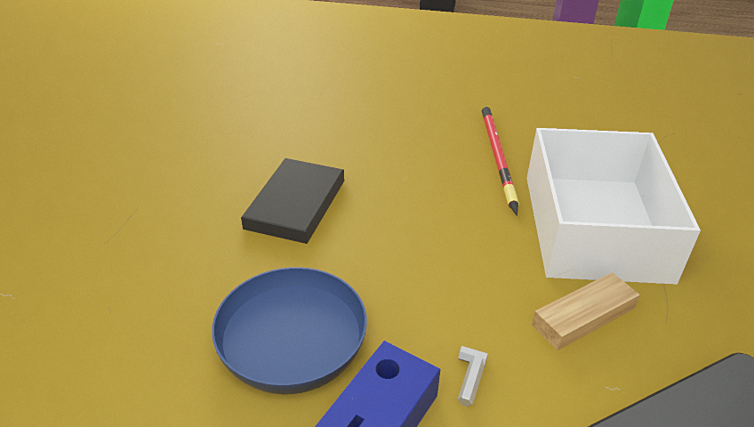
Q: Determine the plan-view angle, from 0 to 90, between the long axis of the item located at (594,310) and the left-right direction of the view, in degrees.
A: 31 deg.
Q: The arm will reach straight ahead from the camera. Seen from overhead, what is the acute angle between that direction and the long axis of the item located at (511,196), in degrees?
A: 2 deg.
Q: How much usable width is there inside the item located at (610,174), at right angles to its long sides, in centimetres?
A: 7.9cm.
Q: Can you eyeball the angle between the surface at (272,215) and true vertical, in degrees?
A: 90 deg.
